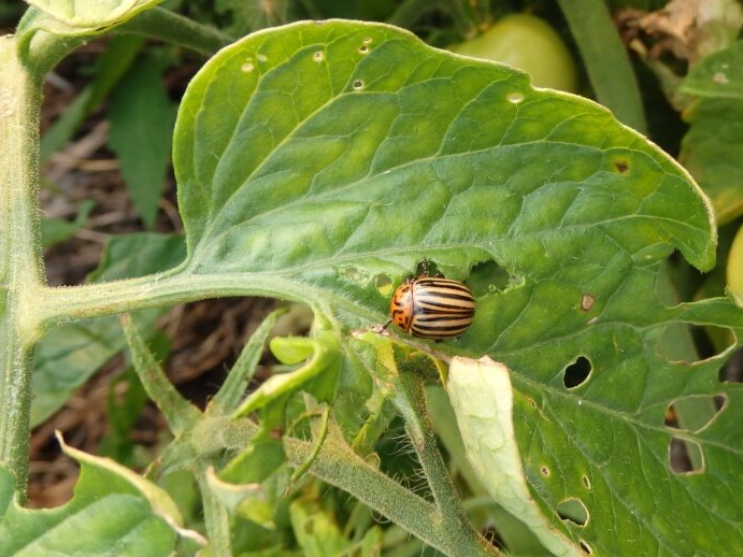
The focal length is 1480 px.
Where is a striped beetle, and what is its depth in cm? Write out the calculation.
Location: (432, 306)
Edge pixels: (389, 303), (474, 309)
Span in pixels = √((474 − 389)² + (309 − 303)²) = 85 px
Real span ≈ 1.0 cm
Depth = focal length × real span ÷ span in pixels = 1480 × 1.0 ÷ 85 = 17.4 cm
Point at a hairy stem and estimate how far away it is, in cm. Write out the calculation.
Location: (16, 251)
Edge pixels: (13, 42), (20, 495)
Span in pixels = √((20 − 13)² + (495 − 42)²) = 453 px
Real span ≈ 5.6 cm
Depth = focal length × real span ÷ span in pixels = 1480 × 5.6 ÷ 453 = 18.3 cm
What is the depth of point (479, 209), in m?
0.18
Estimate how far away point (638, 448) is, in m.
0.20
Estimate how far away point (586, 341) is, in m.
0.19
